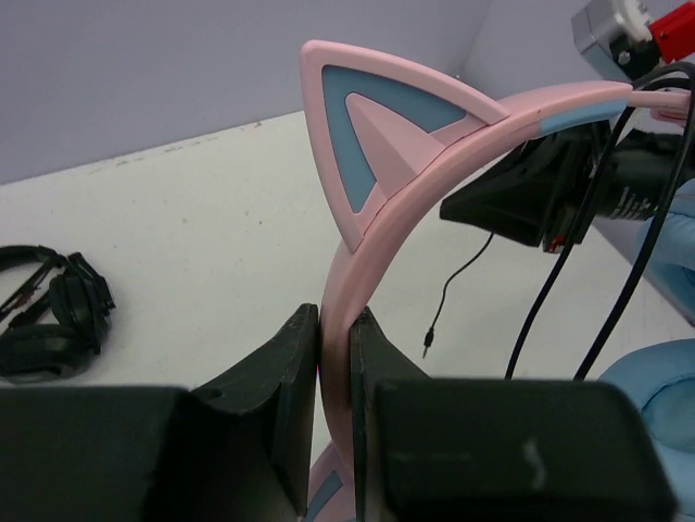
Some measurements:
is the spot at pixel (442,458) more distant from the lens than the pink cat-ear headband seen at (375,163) No.
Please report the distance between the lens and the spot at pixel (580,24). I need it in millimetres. Around 226 millimetres.
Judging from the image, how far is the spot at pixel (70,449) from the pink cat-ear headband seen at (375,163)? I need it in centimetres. Around 9.2 centimetres.
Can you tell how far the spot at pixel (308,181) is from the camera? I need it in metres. Around 0.697 metres.
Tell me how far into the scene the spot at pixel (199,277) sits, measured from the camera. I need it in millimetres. Around 571 millimetres.
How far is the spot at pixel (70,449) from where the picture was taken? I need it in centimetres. Around 3.2 centimetres.
